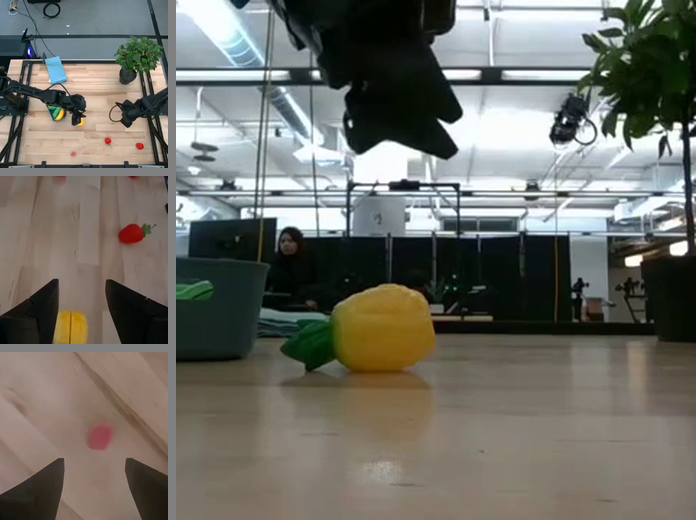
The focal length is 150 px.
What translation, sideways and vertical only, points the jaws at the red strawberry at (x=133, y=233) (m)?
0.11 right; 0.01 up

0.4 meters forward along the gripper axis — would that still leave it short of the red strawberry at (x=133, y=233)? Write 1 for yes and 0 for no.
0

